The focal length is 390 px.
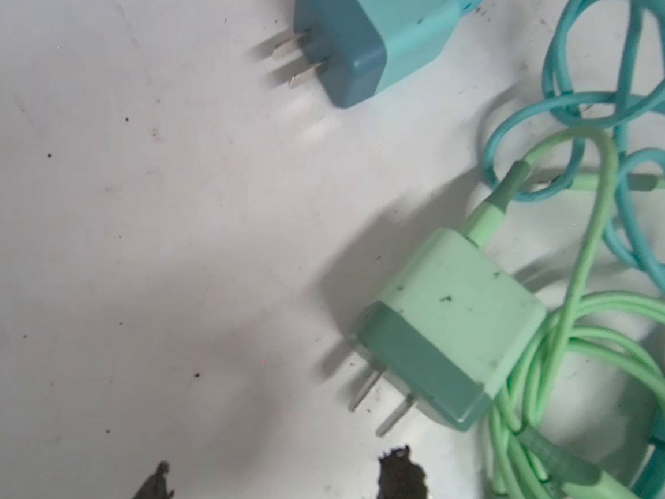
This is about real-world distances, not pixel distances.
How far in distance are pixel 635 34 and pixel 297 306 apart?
0.444 ft

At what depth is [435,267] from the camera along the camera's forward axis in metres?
0.129

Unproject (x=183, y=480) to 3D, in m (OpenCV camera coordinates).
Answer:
(-0.051, 0.074, 0.123)

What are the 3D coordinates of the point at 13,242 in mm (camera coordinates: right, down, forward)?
(-122, -3, 131)

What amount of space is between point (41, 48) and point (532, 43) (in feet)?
0.658

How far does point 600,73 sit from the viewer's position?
0.175 m

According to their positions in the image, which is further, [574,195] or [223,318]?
[574,195]

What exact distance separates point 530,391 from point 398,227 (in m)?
0.066

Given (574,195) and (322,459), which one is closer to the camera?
(322,459)

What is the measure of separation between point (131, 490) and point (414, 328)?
0.108 meters

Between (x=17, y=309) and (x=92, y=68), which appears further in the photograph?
(x=92, y=68)

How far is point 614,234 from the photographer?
151 mm

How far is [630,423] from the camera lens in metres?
0.150

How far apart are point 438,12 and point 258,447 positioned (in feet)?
0.495

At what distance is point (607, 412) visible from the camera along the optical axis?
150mm

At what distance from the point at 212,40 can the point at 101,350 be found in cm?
12.3

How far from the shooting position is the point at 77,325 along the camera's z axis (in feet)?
0.422

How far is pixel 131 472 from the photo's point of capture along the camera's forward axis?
121mm

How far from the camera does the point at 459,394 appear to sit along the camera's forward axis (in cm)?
12.0

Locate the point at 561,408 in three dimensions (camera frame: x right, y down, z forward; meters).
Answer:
(0.078, 0.052, 0.148)

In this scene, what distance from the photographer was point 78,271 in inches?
5.21
